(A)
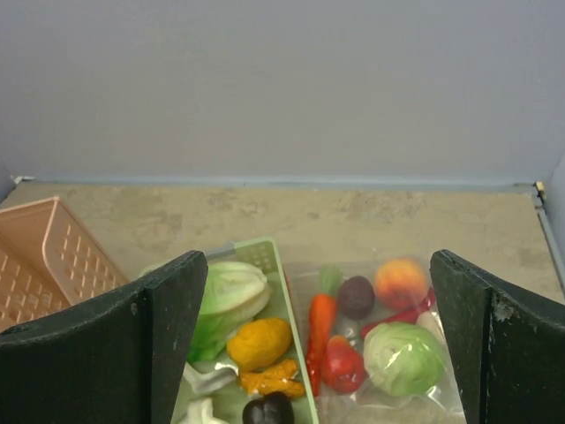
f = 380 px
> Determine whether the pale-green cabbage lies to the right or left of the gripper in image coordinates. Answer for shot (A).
right
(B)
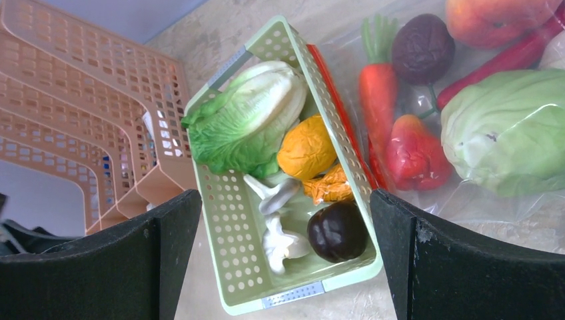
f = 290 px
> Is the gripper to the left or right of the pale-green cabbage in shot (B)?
left
